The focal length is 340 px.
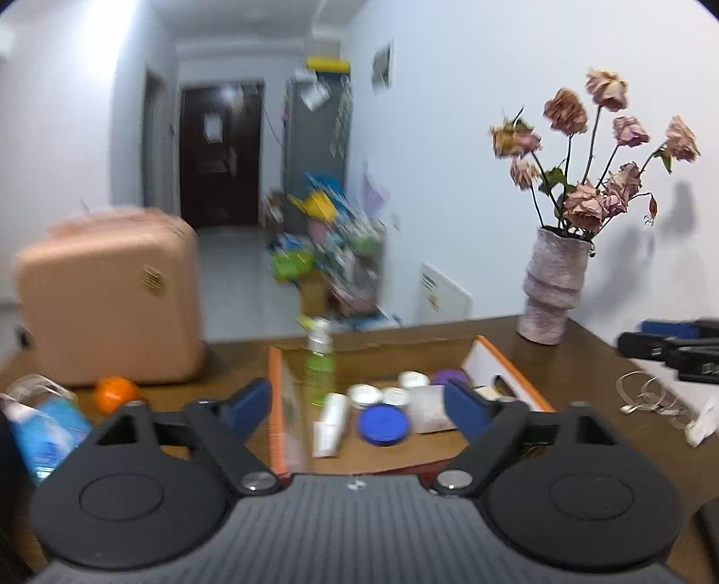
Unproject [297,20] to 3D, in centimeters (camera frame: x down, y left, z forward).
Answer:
(-312.4, 68.1, 275.4)

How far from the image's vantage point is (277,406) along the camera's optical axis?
1.158 feet

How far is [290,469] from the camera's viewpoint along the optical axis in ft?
0.949

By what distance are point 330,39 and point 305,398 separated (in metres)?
3.741

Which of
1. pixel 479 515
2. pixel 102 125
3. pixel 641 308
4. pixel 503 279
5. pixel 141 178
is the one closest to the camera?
pixel 479 515

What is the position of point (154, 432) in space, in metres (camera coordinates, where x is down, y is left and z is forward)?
(0.034, 0.053, 0.070)

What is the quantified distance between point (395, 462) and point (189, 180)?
185.74 inches

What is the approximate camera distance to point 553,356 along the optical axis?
2.001ft

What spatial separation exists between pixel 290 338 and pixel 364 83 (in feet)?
7.959

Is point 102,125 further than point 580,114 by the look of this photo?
Yes

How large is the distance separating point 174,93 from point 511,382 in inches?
190.24

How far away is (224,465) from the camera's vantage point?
0.198ft

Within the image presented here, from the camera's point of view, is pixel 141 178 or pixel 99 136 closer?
pixel 99 136

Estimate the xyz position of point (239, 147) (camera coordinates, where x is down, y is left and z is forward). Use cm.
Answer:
(-208.1, 161.4, 405.4)

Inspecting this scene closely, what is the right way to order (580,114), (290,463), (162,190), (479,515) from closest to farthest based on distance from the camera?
(479,515), (290,463), (580,114), (162,190)

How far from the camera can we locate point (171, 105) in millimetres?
3322

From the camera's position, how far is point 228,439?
0.071 meters

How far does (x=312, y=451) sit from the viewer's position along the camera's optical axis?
0.379 meters

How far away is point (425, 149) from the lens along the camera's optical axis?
1.547 meters

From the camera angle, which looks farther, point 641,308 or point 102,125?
point 102,125

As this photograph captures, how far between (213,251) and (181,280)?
3.609 m

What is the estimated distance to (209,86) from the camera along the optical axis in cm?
354.6

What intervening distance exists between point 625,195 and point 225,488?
25.49 inches
